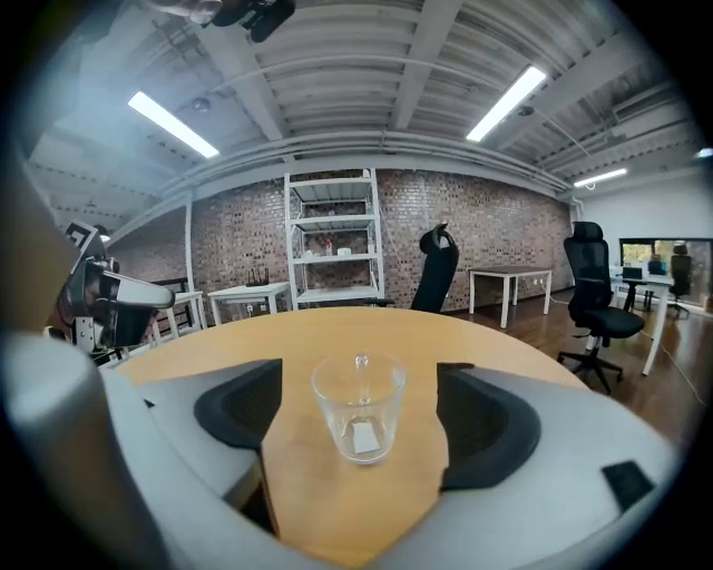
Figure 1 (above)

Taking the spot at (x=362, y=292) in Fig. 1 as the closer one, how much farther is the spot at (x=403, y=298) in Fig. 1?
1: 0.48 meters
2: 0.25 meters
1
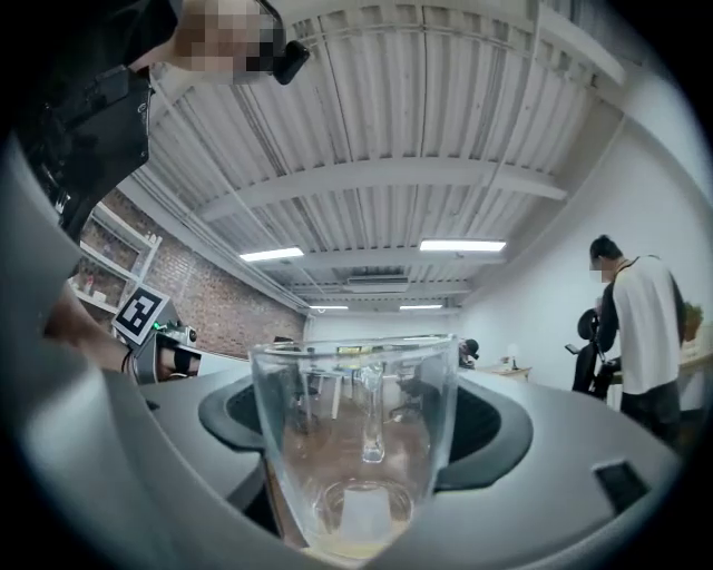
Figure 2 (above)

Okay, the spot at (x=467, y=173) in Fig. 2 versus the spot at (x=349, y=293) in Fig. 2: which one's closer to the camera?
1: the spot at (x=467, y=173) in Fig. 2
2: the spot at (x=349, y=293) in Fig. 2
1
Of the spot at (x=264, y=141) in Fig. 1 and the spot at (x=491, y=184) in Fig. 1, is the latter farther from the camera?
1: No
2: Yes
2
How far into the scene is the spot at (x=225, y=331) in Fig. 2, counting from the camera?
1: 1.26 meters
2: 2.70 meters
2
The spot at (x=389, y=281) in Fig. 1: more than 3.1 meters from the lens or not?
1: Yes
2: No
2
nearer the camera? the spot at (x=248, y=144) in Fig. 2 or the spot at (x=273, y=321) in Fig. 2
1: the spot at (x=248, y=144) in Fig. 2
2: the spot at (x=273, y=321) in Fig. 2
1
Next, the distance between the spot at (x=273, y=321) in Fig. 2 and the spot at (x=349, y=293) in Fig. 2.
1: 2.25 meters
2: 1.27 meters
1
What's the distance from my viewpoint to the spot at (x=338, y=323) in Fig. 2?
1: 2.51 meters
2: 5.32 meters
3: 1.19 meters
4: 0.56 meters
2
